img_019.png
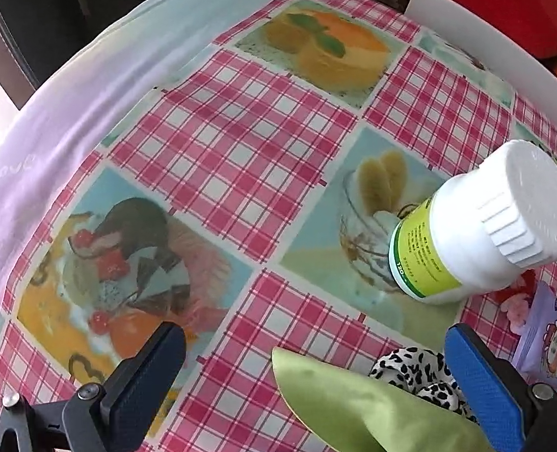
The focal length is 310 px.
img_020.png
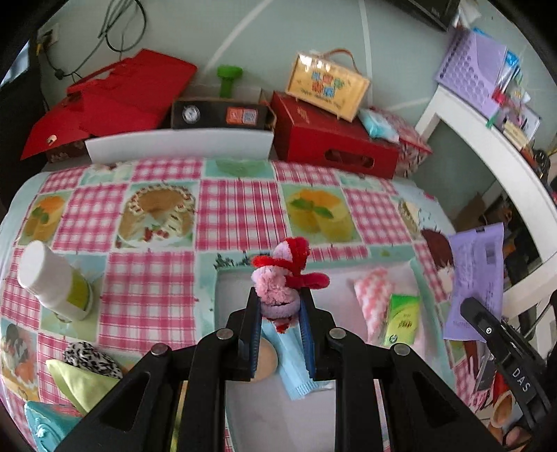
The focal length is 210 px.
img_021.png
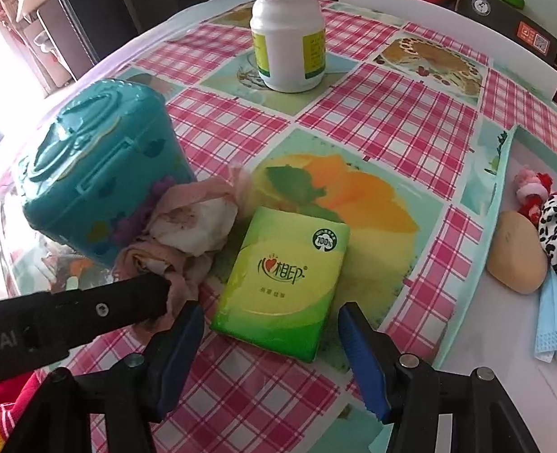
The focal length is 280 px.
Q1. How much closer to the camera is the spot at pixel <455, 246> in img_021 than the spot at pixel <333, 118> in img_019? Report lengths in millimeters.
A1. 72 mm

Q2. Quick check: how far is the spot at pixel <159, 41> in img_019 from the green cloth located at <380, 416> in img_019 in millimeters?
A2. Approximately 307 mm

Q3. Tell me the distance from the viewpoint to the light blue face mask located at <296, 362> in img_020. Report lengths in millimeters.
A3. Approximately 180 mm

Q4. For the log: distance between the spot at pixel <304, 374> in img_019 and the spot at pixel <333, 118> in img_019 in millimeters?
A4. Approximately 165 mm

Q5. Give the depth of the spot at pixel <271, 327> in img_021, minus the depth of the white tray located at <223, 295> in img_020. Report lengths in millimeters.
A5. -115 mm

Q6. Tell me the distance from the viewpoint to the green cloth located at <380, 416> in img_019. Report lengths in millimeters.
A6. Approximately 119 mm

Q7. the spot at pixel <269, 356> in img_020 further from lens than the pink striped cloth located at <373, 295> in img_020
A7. No

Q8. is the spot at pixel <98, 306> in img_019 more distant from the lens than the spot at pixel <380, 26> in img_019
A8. No

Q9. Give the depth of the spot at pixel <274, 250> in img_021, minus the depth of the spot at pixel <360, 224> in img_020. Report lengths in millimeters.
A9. -218 mm

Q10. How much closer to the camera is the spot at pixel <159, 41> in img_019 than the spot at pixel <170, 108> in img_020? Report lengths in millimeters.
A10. 87 mm

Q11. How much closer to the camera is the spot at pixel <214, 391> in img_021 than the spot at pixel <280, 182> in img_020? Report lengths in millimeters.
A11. 231 mm

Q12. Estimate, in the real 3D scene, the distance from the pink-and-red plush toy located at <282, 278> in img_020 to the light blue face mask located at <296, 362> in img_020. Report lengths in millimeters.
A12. Approximately 120 mm

